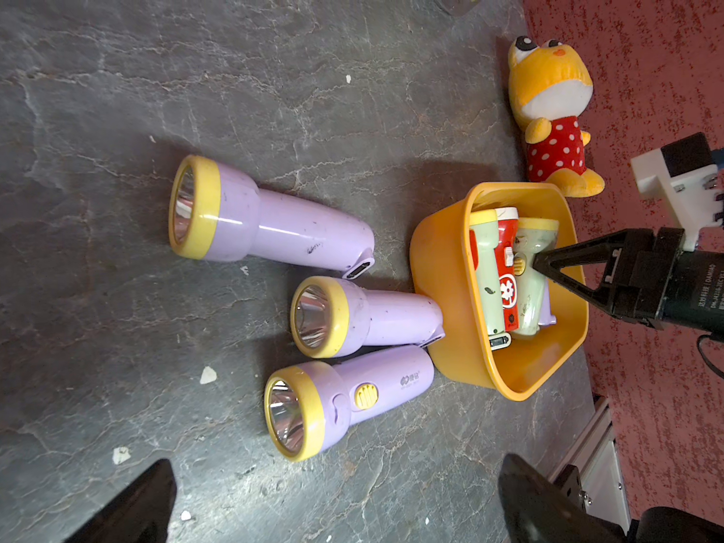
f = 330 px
How much lateral travel brings the tool tip in line with the lilac flashlight at (232, 220)? Use cm. Positive means right.
=> -4.8
Check the wrist cam and decide if the hand goes up or down to aim at the lilac flashlight at (232, 220).
=> up
I'd like the distance from the camera to the lilac flashlight at (232, 220). Use cm.
=> 14.9
